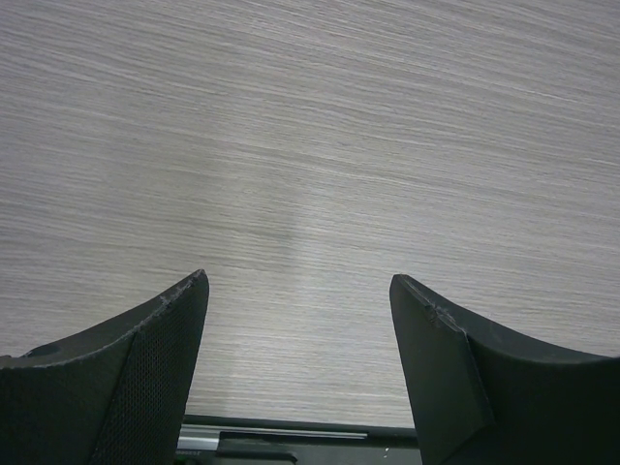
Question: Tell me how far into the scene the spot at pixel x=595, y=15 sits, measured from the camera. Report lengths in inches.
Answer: The camera is 14.2in from the spot at pixel x=595, y=15.

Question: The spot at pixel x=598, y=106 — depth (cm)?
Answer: 36.7cm.

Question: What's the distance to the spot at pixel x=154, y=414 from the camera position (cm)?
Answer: It's roughly 9.4cm from the lens.

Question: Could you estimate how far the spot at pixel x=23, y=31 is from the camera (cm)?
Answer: Its depth is about 27.8cm.

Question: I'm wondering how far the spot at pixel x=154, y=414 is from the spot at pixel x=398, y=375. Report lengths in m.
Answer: That's roughly 0.293m.

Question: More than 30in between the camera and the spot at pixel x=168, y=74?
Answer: No

